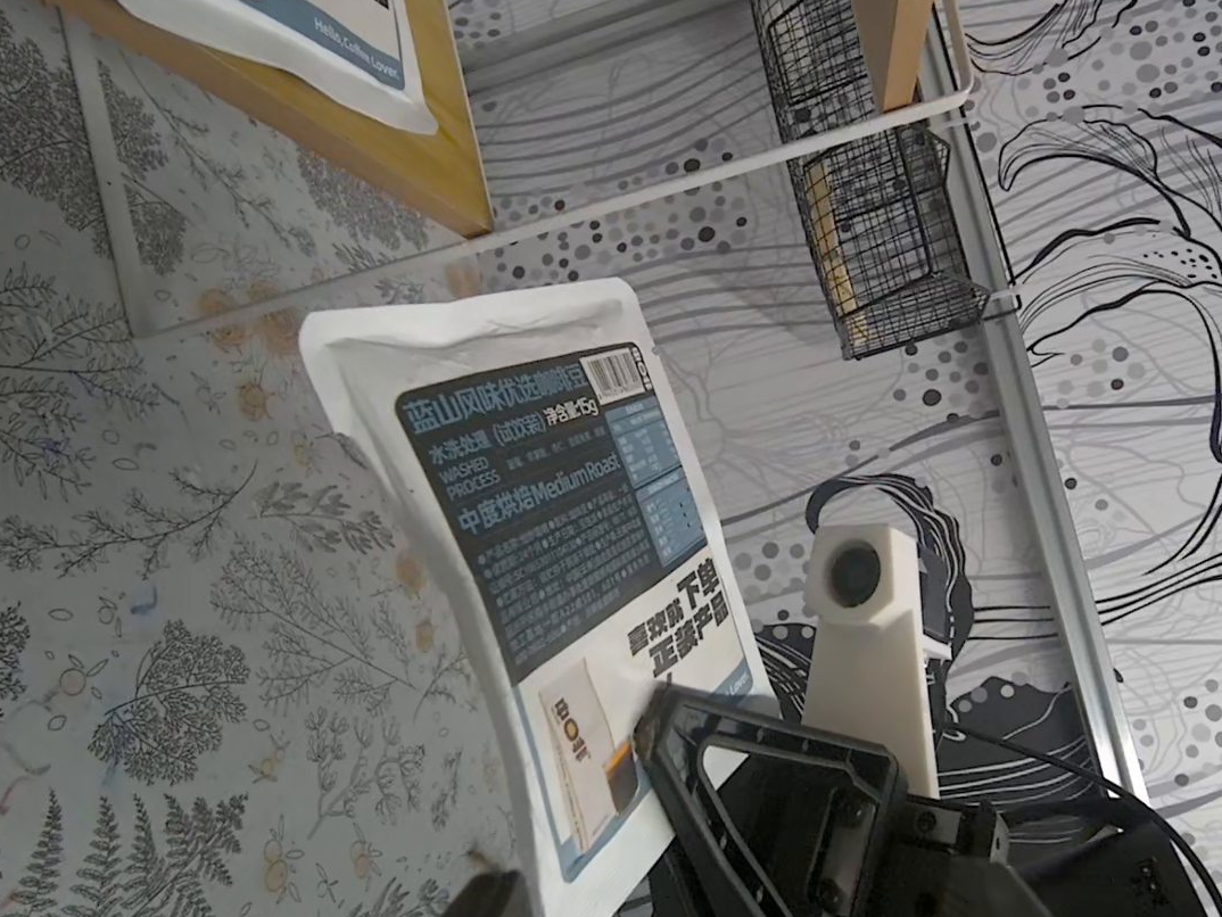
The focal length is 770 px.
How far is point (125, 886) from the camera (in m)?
0.279
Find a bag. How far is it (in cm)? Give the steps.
Position in the image: (505, 409)
Opposite edges: (459, 300), (667, 844)
Size in pixels = √((667 - 459)² + (844 - 300)²) = 582 px
Actual size ≈ 13.1 cm
Distance from the camera = focal length · actual size / size in pixels = 770 · 13.1 / 582 = 17.3 cm
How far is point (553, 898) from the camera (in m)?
0.150
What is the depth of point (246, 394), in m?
0.393
